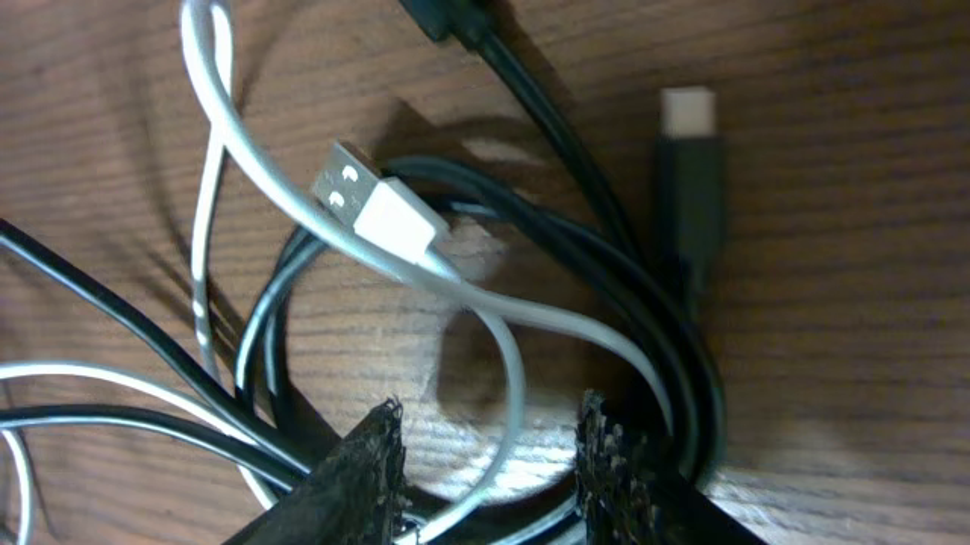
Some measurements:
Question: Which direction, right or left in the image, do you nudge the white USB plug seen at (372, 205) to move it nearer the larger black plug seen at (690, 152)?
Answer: Right

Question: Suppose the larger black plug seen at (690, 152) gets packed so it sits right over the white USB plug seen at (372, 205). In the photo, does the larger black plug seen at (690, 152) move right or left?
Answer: Left

